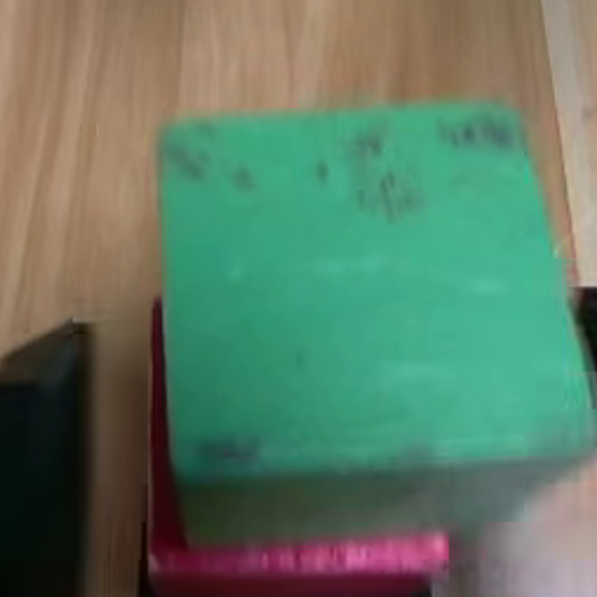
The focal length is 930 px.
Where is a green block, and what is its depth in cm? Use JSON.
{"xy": [365, 299], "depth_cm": 10.6}
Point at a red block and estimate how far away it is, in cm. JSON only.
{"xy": [297, 553], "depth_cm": 12.1}
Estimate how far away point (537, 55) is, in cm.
20.0
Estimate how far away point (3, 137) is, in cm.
18.9
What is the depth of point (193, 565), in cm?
12.1
